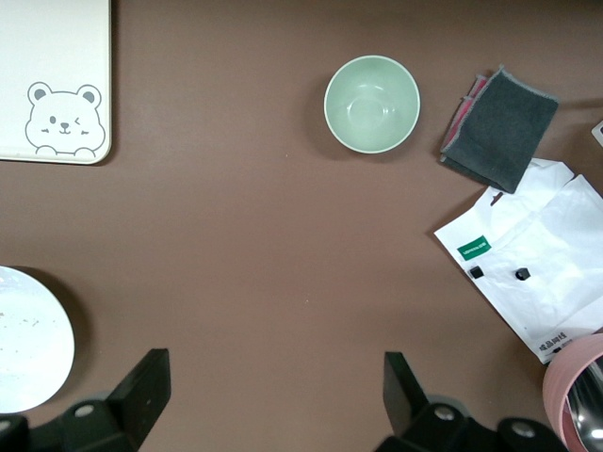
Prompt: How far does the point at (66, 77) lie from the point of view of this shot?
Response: About 51.1 cm.

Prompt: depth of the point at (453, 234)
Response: Approximately 52.1 cm.

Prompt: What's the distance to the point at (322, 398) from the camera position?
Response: Approximately 56.2 cm.

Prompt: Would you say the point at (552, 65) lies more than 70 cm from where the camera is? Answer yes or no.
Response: No

